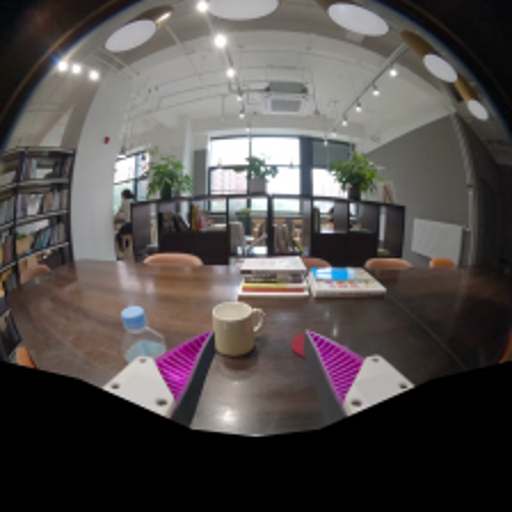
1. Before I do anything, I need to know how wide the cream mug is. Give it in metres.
I'd put it at 0.086 metres.
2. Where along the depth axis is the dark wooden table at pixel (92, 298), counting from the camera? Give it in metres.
The depth is 0.552 metres.
